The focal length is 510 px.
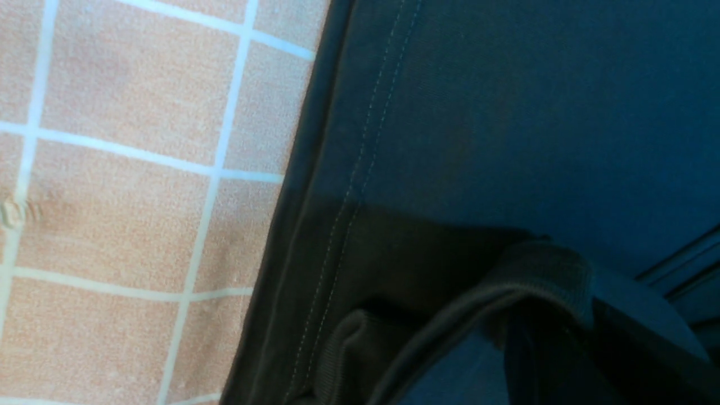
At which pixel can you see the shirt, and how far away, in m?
(507,112), 0.188 m

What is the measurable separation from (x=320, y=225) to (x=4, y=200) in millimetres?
88

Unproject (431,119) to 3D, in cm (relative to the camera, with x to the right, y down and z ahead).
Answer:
(2.4, -3.1, 17.8)

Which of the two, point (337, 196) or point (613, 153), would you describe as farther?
point (613, 153)

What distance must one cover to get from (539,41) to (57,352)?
18.7 cm

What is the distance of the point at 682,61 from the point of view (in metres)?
0.208

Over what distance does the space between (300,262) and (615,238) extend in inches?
5.78

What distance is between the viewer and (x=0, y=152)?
0.420 ft

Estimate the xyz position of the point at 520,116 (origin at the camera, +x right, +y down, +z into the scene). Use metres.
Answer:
(0.059, -0.035, 0.191)

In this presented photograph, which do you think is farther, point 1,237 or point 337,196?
point 337,196

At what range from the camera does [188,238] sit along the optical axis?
15.4cm

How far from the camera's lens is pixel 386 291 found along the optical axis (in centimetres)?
19.1

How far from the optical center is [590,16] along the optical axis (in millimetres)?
188

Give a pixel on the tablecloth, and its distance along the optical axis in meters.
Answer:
(140, 225), 0.147 meters

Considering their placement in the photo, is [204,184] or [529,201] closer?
[204,184]

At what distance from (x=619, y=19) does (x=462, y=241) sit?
0.102 m

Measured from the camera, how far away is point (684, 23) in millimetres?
202

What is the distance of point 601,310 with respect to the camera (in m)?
0.106

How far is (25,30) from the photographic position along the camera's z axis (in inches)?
4.84
